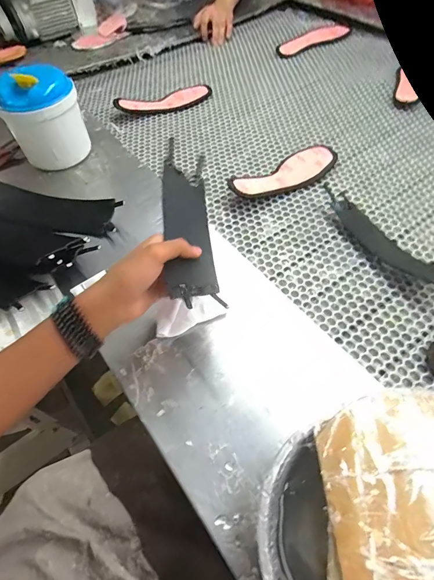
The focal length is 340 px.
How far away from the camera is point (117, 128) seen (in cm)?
81.5

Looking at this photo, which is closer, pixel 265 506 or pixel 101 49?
pixel 265 506

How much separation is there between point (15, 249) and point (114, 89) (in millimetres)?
680

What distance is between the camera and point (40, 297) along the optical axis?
1.569 ft

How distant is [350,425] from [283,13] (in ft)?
4.559

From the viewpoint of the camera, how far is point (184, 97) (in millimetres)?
856

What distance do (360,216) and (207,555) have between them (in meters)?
0.555

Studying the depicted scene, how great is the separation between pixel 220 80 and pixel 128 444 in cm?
92.0

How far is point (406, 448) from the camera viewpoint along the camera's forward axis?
0.294 m

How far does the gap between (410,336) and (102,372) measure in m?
0.996

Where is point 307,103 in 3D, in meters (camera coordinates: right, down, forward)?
(0.217, -0.444, 0.814)

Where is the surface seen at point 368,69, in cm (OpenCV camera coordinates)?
(39.2, -56.9, 88.1)

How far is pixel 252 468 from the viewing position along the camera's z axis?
13.93 inches

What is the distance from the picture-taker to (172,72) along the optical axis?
995 millimetres

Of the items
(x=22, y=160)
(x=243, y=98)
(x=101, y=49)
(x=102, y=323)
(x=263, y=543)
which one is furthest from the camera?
(x=101, y=49)

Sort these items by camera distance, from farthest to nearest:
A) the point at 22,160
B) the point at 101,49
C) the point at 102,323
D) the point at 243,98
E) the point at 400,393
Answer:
the point at 101,49, the point at 243,98, the point at 22,160, the point at 102,323, the point at 400,393

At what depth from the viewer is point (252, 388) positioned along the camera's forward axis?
40.4 centimetres

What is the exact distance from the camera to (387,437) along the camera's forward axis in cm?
30.0

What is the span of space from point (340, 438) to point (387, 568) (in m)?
0.091

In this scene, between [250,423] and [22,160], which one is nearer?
[250,423]

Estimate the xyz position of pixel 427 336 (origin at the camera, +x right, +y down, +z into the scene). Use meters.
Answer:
(0.284, 0.063, 0.460)

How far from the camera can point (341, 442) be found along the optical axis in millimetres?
302

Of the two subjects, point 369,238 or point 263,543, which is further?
point 369,238
